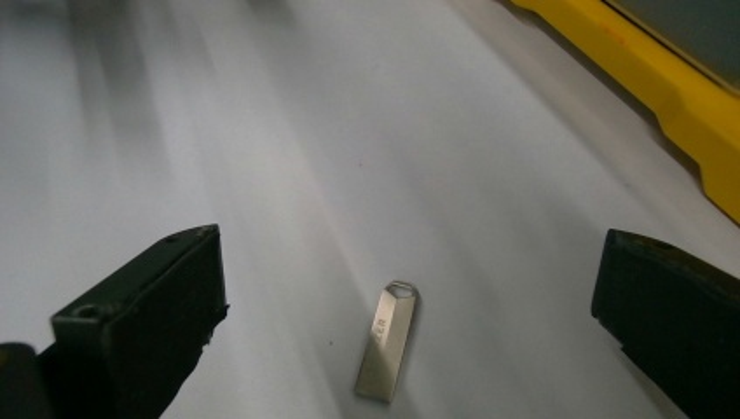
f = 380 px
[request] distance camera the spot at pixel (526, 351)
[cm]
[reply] 12.3
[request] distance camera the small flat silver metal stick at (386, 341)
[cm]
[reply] 12.7
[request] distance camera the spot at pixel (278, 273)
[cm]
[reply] 14.5
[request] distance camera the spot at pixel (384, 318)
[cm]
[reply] 13.1
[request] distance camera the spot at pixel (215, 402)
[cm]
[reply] 12.5
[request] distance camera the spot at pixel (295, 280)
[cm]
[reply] 14.3
